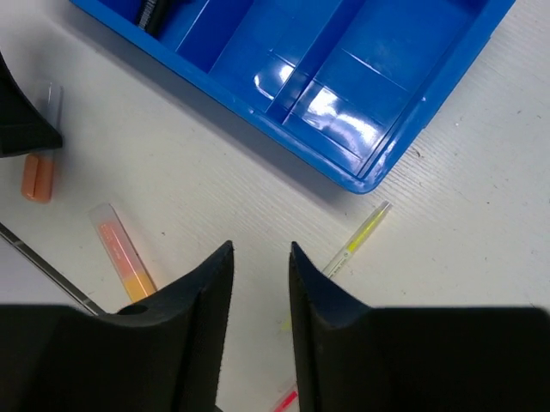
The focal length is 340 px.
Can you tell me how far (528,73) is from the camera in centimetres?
26.6

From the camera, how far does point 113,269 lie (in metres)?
0.328

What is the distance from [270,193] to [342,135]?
8.0 cm

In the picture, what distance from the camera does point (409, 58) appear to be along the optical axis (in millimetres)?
275

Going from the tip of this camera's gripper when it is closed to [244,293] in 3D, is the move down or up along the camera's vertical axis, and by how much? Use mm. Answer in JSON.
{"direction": "down", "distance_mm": 58}

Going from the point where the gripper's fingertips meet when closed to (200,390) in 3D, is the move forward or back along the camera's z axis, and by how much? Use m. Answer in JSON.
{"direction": "back", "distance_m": 0.069}

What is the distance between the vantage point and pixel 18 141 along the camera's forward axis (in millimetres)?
280

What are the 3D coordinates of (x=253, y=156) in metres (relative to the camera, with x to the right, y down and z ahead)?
(-0.020, -0.049, 0.302)

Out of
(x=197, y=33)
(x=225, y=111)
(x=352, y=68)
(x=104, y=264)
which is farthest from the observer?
(x=104, y=264)

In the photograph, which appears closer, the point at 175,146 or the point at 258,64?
the point at 258,64

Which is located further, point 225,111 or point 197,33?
point 225,111

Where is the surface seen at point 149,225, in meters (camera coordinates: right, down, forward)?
(-0.120, 0.013, 0.320)

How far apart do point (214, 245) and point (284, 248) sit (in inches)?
2.58

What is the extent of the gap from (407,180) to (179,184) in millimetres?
204

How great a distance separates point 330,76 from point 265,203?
0.122m

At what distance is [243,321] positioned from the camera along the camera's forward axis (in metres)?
0.309

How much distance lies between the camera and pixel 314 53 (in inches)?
10.40

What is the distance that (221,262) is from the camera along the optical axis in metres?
0.116

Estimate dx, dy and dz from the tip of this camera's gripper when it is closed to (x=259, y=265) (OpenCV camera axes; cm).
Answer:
(-0.8, 3.3, 15.6)

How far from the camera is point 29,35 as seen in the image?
1.090ft

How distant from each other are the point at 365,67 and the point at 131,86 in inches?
8.51

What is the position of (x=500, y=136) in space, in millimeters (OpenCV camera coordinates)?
(183, -61, 271)

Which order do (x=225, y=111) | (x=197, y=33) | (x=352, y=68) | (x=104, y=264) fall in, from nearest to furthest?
(x=197, y=33)
(x=352, y=68)
(x=225, y=111)
(x=104, y=264)

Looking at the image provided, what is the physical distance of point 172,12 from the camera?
0.303 m

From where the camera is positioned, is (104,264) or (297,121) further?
(104,264)

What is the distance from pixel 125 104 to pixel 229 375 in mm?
275

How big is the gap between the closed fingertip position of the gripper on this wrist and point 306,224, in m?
0.152
